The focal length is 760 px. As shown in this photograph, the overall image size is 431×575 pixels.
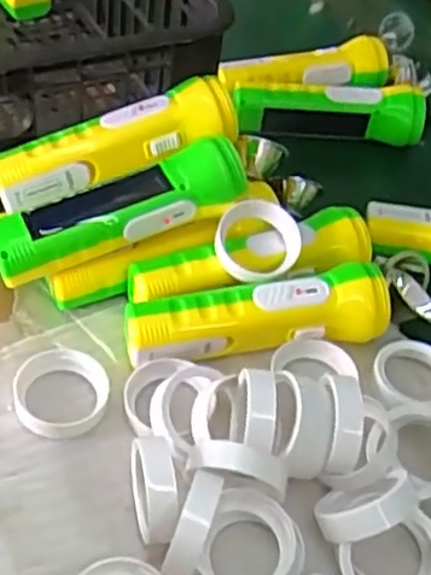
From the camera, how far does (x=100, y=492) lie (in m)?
0.41

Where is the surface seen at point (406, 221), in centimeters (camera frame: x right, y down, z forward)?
(13.3, -4.6, 53.1)

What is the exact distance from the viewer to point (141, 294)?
0.46 meters

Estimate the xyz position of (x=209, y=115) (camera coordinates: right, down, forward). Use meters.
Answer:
(-0.004, -0.110, 0.488)

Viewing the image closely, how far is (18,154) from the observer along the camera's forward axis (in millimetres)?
473

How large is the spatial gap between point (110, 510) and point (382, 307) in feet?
0.64

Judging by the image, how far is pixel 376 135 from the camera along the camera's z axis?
620 millimetres

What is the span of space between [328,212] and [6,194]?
0.20 metres

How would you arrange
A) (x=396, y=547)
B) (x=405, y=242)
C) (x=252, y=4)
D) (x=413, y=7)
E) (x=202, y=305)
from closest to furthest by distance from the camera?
(x=396, y=547)
(x=202, y=305)
(x=405, y=242)
(x=413, y=7)
(x=252, y=4)

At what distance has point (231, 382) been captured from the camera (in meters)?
0.42

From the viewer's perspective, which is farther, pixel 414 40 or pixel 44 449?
pixel 414 40

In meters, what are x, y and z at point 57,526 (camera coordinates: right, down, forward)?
(-0.082, 0.123, 0.391)

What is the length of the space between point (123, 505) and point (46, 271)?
0.15 m

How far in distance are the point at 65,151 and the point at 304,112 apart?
220mm

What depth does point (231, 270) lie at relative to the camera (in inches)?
18.44

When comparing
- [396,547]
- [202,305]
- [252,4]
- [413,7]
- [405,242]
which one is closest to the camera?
[396,547]

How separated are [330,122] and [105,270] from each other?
0.24 metres

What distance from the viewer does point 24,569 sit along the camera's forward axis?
37.4 centimetres

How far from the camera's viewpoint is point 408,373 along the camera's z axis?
18.81 inches

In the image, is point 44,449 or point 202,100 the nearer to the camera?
point 44,449

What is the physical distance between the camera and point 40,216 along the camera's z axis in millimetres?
462

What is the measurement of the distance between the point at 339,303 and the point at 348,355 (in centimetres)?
4.2
